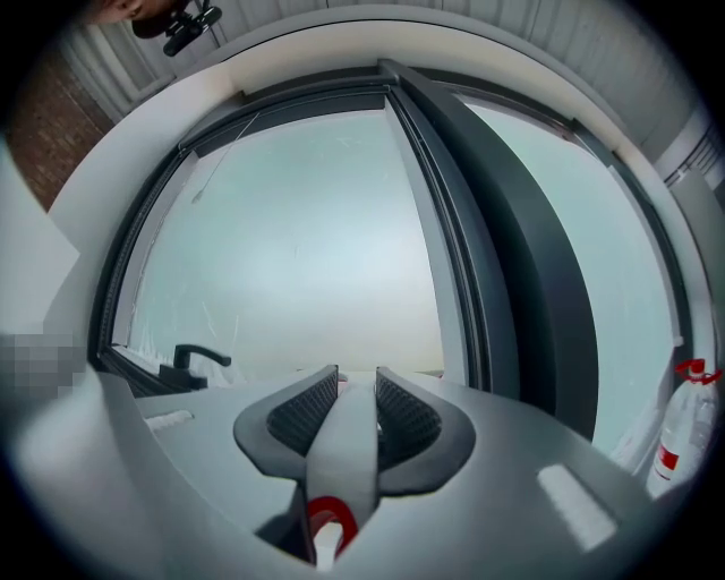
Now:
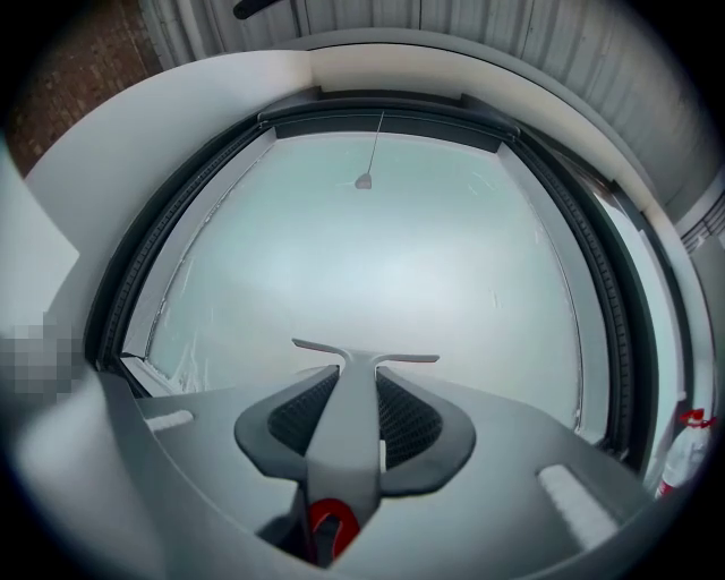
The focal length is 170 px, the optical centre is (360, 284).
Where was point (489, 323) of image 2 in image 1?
[288, 272]
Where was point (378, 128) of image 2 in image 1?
[269, 125]
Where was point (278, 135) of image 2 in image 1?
[199, 155]
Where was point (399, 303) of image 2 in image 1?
[228, 269]
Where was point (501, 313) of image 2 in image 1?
[302, 261]
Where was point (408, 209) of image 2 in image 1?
[256, 196]
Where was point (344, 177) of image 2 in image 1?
[227, 183]
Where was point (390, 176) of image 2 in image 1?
[257, 170]
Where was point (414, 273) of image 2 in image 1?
[241, 246]
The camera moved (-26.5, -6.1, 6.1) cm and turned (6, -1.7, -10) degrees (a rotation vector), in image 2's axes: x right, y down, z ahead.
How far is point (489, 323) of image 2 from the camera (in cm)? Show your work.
Match in image 1: (288, 272)
Lens distortion: too large to triangulate
Depth ≈ 18.8 cm
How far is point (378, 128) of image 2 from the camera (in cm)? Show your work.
Match in image 1: (269, 125)
Lens distortion: too large to triangulate
Depth ≈ 42.8 cm
